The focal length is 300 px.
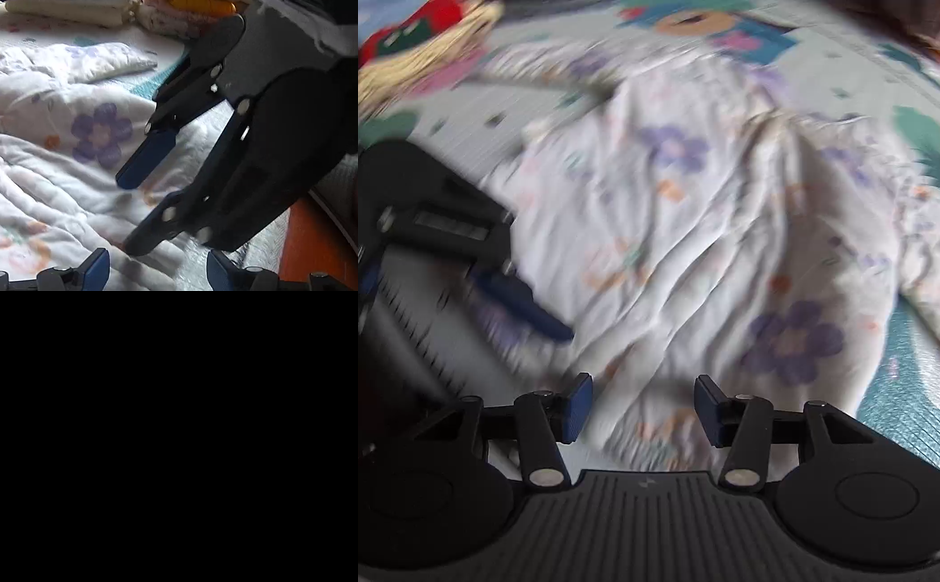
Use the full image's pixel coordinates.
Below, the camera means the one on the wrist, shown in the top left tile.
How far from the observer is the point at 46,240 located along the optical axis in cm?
17.5

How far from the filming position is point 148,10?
0.638 m

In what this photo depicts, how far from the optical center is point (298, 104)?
10.6cm

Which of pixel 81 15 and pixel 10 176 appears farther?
pixel 81 15

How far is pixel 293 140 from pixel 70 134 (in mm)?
197

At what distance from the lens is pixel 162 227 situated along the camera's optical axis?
154 millimetres

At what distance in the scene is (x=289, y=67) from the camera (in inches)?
4.53

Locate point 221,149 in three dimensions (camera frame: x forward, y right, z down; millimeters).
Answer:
(135, 20, 2)

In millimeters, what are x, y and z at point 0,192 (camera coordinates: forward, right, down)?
(188, -134, 32)

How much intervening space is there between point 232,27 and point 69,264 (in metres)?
0.181

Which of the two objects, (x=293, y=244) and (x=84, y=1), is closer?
(x=293, y=244)

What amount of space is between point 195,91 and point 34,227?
141mm

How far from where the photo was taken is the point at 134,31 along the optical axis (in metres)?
0.620

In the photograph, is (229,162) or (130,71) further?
(130,71)

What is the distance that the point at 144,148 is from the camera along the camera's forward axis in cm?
19.8

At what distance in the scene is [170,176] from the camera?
0.793 feet

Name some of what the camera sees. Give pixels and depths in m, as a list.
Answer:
- orange-brown floor (336, 268): 0.245 m

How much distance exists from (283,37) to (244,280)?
106mm
